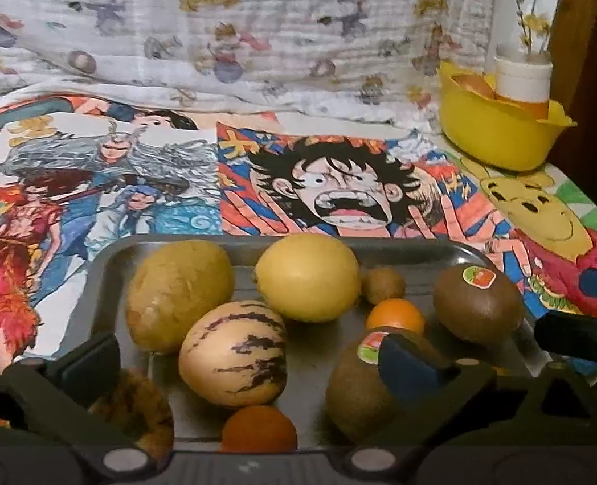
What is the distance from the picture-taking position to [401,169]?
18.60 inches

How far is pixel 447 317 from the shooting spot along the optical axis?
0.846 ft

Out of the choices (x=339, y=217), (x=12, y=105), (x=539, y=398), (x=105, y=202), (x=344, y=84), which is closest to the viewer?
(x=539, y=398)

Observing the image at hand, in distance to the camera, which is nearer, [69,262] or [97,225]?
[69,262]

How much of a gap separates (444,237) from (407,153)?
165 mm

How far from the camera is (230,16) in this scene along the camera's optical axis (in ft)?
1.499

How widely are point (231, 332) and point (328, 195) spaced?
24.1 centimetres

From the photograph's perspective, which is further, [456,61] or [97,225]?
[456,61]

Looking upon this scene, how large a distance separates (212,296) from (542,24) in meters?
0.586

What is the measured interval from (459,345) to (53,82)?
0.520 m

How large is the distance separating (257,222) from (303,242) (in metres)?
0.106

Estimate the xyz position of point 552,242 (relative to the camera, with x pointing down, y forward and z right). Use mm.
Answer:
(1, 409, 285)

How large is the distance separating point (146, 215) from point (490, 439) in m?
0.311

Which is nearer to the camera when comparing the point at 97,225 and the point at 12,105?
the point at 97,225

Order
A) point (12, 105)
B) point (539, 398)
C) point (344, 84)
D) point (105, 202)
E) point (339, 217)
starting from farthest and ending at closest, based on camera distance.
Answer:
point (344, 84)
point (12, 105)
point (339, 217)
point (105, 202)
point (539, 398)

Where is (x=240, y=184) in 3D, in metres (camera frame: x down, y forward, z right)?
(-0.055, 0.390, -0.054)

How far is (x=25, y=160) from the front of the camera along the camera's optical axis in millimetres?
353

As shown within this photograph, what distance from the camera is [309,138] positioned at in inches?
19.50

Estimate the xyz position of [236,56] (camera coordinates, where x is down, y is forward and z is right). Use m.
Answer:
(-0.235, 0.492, -0.075)

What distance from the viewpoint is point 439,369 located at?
0.337 feet

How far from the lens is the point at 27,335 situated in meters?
0.213

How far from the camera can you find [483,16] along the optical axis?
21.55 inches

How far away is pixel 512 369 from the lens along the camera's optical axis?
253 mm
